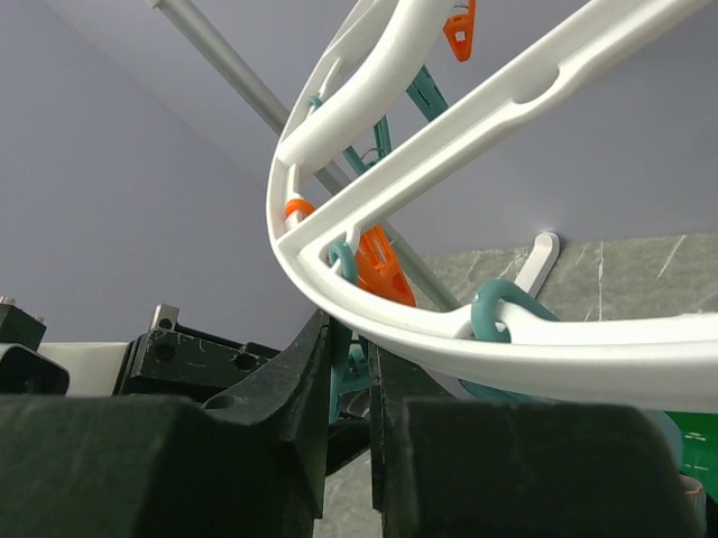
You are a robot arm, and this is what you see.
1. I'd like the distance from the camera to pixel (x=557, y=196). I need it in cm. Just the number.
56.5
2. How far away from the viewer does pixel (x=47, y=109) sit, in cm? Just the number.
64.9
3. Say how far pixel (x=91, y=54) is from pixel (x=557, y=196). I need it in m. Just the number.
0.739
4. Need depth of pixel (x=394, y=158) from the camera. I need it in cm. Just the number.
12.1
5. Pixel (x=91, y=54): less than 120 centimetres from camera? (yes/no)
yes
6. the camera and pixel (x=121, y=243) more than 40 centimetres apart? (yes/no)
yes
